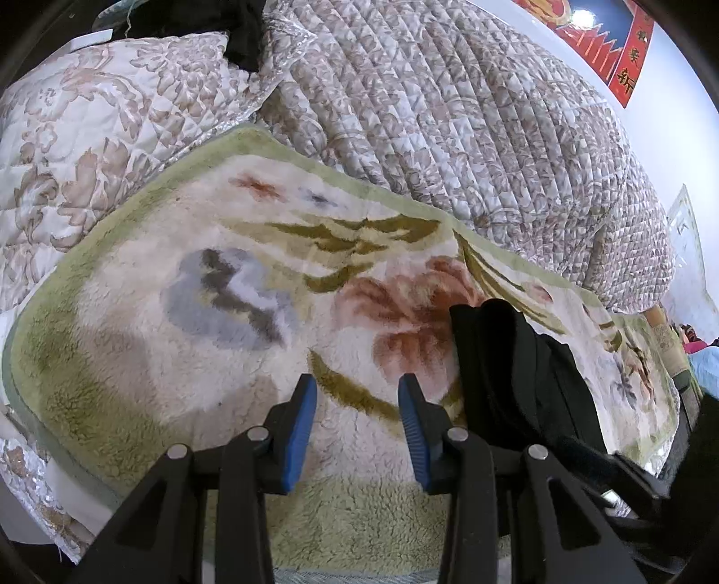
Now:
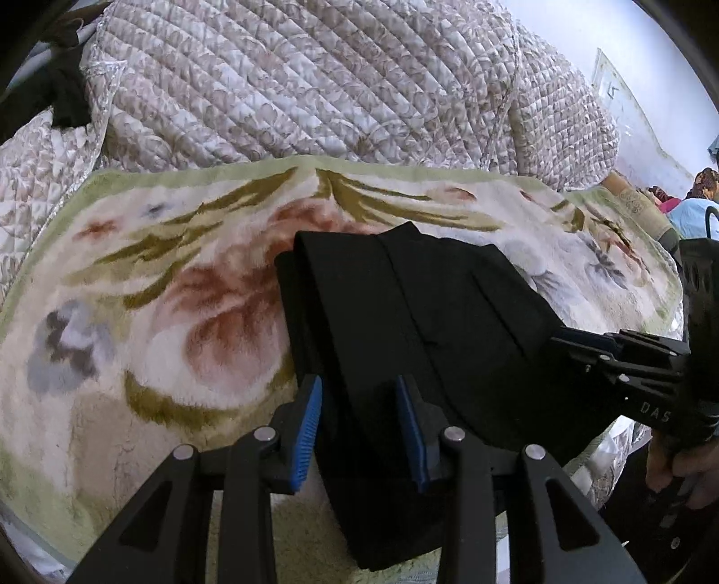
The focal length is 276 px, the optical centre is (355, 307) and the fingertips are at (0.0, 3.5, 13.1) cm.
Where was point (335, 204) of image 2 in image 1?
[468, 271]
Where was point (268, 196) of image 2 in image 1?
[419, 239]
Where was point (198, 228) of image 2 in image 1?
[369, 243]
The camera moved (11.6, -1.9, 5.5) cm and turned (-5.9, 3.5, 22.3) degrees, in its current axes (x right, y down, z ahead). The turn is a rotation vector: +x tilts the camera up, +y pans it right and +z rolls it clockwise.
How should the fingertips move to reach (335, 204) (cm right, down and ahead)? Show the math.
In image 1: (468, 271)
Lens distortion: too large to triangulate
Depth ~ 28.4 cm
Right of the camera ~ -2.2 cm
Down from the camera ~ -11.2 cm
From the fingertips = (right, down, depth) - fingertips = (-2.2, -11.2, 28.4) - (0.0, 3.5, 13.1) = (-2.2, -14.7, 15.3) cm
If I closed now, would that point be between the fingertips? no
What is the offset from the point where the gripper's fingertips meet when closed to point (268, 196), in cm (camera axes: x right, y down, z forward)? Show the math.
In image 1: (419, 239)
Lens distortion: too large to triangulate
Depth ~ 28.1 cm
Right of the camera ~ -9.8 cm
Down from the camera ~ -12.5 cm
From the fingertips = (right, down, depth) - fingertips = (-9.8, -12.5, 28.1) - (0.0, 3.5, 13.1) = (-9.8, -16.0, 15.0) cm
If I closed now, would that point be between the fingertips? no
